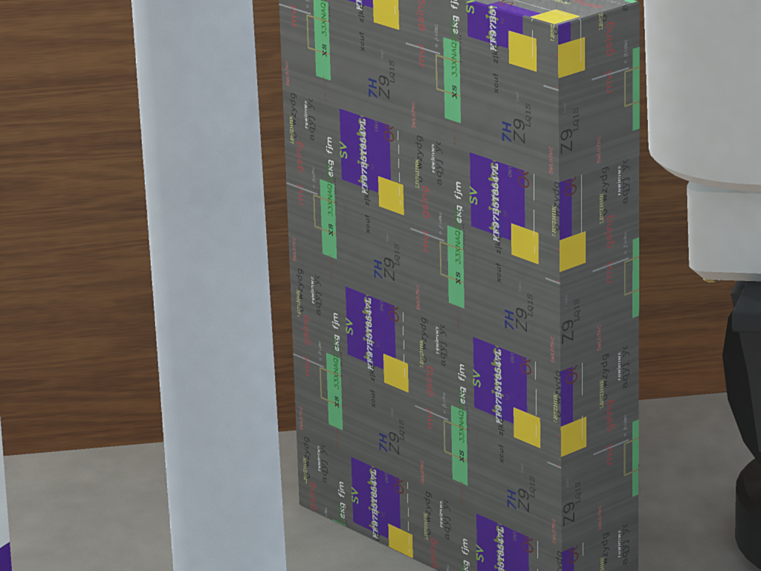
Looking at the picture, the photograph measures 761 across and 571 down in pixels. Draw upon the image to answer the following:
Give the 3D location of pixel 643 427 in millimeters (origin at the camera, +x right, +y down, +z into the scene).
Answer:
(148, 80, 1811)

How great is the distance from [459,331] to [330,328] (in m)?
0.103

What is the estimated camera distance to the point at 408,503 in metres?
1.655

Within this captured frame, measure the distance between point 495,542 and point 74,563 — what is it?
226 mm

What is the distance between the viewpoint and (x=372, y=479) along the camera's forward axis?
65.87 inches

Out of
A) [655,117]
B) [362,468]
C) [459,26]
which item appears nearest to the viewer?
[655,117]

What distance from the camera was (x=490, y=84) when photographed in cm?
152.0

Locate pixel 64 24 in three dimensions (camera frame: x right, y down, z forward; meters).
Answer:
(-0.176, -0.145, 1.793)

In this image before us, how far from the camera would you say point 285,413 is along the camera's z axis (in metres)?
1.899

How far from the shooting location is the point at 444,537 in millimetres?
1640

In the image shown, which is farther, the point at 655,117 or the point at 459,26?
the point at 459,26

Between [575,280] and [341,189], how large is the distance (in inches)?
6.22

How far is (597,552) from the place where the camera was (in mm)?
1590

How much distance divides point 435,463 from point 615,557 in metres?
0.104

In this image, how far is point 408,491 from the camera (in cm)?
165.3

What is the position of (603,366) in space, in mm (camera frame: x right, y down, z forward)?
(108, 39, 1556)

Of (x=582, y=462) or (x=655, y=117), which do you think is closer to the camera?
(x=655, y=117)

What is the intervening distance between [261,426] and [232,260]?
0.227ft

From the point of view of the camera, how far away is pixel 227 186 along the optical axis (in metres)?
1.180

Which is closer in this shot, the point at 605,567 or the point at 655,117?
the point at 655,117

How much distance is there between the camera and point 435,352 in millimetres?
1606

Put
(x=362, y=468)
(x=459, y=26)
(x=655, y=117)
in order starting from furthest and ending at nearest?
1. (x=362, y=468)
2. (x=459, y=26)
3. (x=655, y=117)

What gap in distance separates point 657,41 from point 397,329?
74.3 cm
